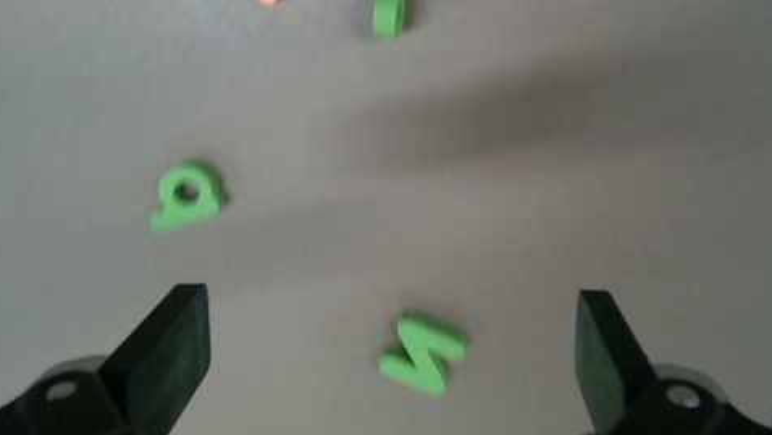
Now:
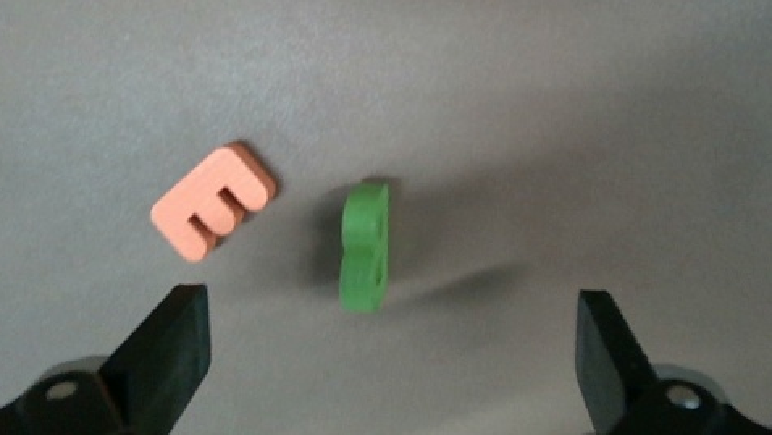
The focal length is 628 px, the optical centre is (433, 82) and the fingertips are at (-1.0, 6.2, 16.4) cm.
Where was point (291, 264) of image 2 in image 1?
[335, 14]
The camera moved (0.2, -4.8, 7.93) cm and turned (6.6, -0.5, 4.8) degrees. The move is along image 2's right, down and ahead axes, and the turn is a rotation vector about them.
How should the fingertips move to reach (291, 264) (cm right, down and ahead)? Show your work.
Match in image 1: (335, 14)
Lens distortion: small
Without the rotation = (335, 14) rotated by (-6.6, 0.5, -4.8) degrees = (339, 95)
Shift in y = 95 − 264 = -169 px
Pixels from centre = 95 − 82 = 13 px
Depth = (focal length × move down − pixels from centre × move ahead) ÷ shift = (628 × (-4.8) − 13 × 7.93) ÷ (-169) = (-3014.4 − 103.09) ÷ (-169) = -3117.49 ÷ (-169) = 18.4 cm
Right of the camera = (x − centre x) × depth ÷ focal length = (291 − 433) × 18.4 ÷ 628 = -4.2 cm
Down from the camera = (y − centre y) × depth ÷ focal length = (264 − 82) × 18.4 ÷ 628 = 5.3 cm
Offset = (right, down, depth) − fingertips = (-4.2, 5.3, 18.4) − (-1.0, 6.2, 16.4) = (-3.2, -0.9, 2.0) cm
Is that point where the fingertips would close? no
